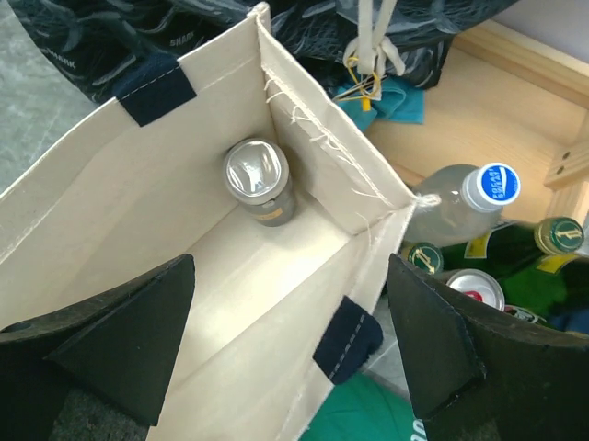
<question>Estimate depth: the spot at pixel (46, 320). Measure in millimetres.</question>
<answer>Roughly 83 mm from the viewpoint.</answer>
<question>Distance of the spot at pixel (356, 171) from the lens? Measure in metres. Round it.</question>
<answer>About 0.21 m.</answer>
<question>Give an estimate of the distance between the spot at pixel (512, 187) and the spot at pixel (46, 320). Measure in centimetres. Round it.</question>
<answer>~26 cm</answer>
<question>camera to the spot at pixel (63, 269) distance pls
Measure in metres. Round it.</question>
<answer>It's about 0.25 m away.</answer>
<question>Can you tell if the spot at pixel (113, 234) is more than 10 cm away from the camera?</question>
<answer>Yes.</answer>
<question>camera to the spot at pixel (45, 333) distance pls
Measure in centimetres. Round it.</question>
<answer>Approximately 7 cm.</answer>
